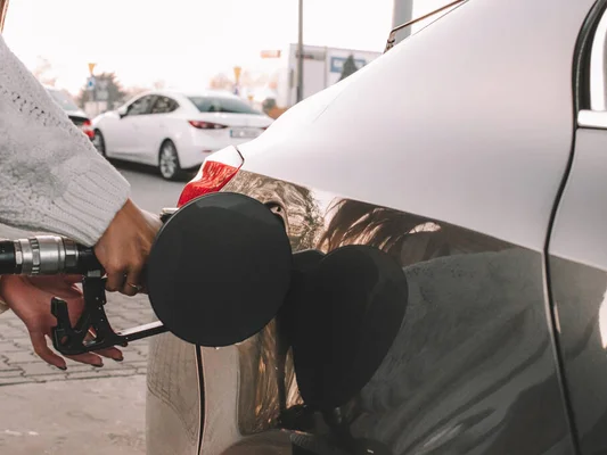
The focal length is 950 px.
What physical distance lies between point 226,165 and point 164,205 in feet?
32.8

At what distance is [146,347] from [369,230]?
12.4 ft

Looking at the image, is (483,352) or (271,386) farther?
(271,386)

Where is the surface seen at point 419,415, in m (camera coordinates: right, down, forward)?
(0.16, 0.26, 1.31)

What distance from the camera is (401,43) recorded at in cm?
178

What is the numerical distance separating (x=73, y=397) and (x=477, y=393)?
320cm

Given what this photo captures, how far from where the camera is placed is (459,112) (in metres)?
1.49

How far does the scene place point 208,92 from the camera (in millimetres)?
15909

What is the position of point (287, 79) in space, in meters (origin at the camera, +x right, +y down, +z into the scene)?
(-0.50, -4.63, 29.61)

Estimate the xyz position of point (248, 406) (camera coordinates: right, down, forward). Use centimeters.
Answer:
(-10, 32, 169)

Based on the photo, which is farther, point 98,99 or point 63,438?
point 98,99

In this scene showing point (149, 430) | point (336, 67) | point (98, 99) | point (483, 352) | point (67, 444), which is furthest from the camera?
point (98, 99)

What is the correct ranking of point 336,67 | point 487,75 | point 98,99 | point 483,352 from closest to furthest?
point 483,352
point 487,75
point 336,67
point 98,99

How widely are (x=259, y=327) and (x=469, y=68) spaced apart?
0.54 metres

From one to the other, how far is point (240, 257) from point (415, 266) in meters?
0.30

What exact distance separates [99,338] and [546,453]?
765mm

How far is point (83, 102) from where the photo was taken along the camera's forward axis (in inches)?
2775

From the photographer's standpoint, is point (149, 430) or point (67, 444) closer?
point (149, 430)

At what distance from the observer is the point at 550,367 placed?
1.17 m

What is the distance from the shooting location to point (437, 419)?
1.29 meters

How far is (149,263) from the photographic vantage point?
4.82 ft

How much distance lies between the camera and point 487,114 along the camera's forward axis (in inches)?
56.6

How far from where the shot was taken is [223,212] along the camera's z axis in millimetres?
1499
